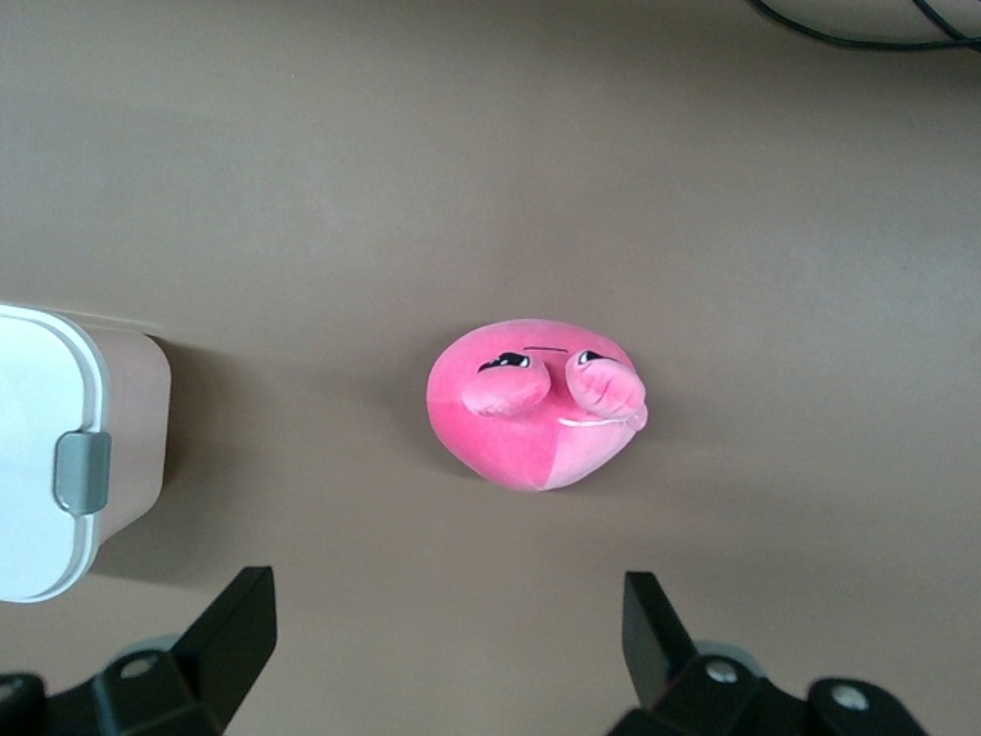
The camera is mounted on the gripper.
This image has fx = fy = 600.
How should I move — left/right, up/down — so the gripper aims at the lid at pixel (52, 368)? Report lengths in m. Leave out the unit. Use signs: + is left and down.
0.32, -0.03
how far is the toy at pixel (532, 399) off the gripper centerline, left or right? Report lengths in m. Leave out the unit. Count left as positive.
-0.04
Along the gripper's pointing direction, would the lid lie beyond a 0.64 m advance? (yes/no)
No
